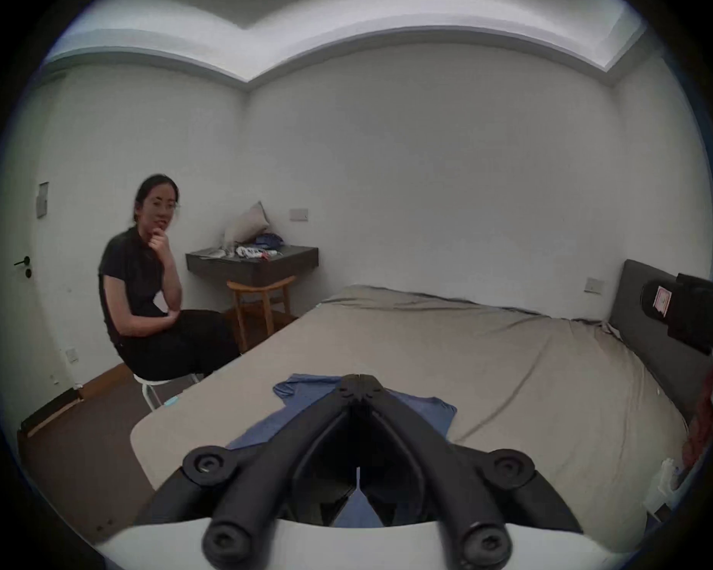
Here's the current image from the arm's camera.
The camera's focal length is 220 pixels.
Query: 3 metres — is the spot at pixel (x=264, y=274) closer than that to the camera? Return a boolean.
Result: True
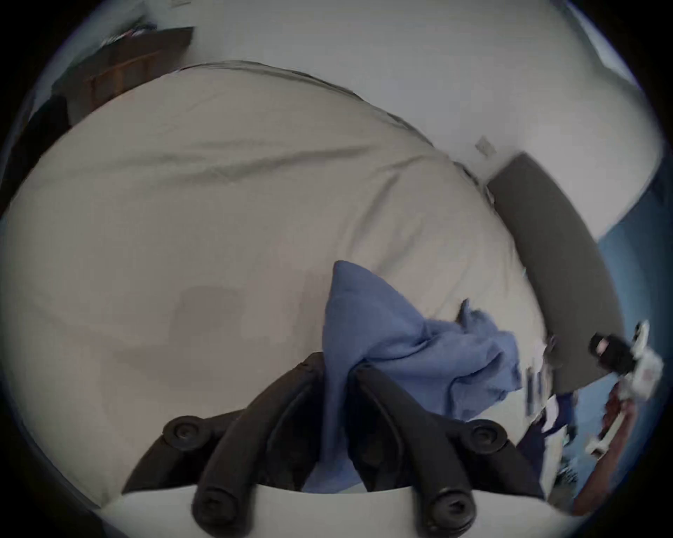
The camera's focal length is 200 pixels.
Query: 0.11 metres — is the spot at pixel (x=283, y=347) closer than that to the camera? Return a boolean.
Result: False
